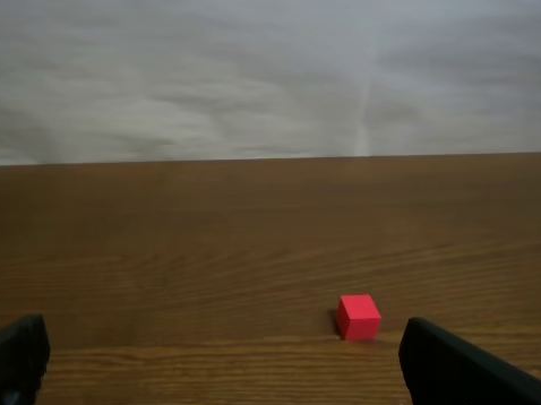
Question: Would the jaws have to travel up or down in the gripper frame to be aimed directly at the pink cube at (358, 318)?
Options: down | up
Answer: down

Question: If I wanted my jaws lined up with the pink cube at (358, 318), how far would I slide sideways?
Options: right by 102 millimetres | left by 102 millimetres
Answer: right by 102 millimetres

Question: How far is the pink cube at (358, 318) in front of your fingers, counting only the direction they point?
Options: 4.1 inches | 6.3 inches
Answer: 6.3 inches

